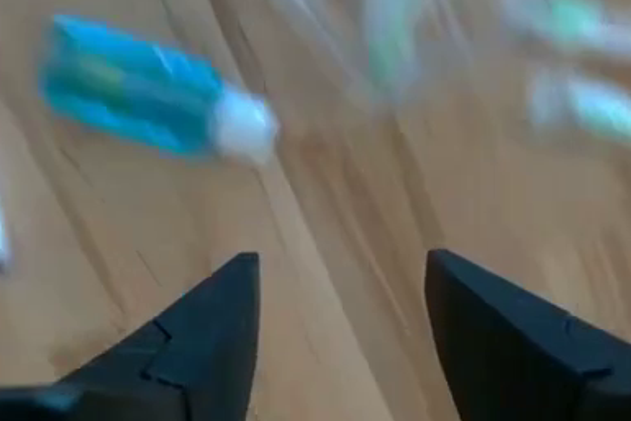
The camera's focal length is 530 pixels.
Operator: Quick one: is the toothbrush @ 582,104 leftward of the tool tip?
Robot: no
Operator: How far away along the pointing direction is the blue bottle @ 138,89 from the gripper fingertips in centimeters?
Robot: 10.1cm
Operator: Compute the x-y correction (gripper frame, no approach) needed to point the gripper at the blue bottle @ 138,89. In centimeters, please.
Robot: left: 7.1cm and up: 1.7cm
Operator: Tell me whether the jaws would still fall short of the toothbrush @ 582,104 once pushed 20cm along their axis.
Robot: no
